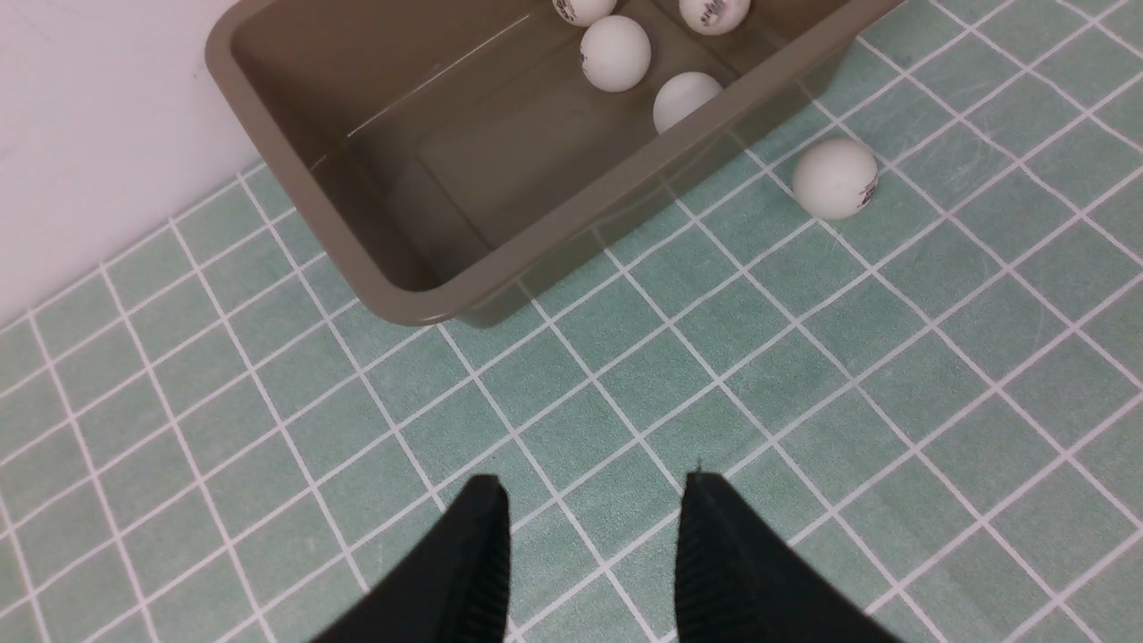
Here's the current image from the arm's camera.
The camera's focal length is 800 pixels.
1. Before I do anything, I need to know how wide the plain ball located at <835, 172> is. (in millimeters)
40mm
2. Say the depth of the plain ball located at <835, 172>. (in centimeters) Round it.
39cm
